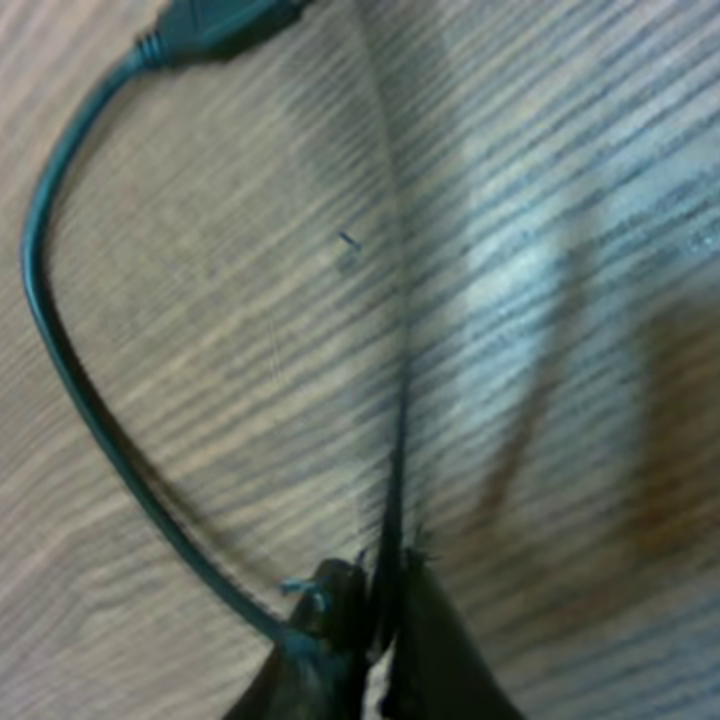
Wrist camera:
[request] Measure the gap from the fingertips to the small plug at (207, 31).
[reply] 123 millimeters away.
